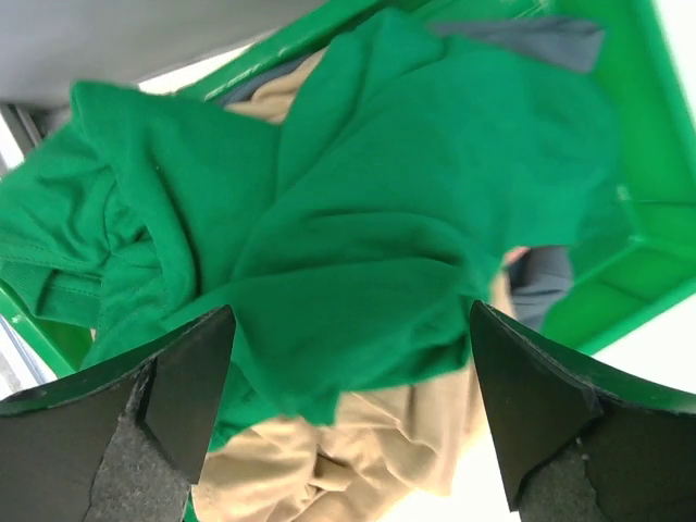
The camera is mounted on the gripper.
Measure the sideways offset of the green cloth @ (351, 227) from the jaws. Right by 1 mm.
In the direction the gripper is pointing, how far off is the green cloth? Around 28 mm.
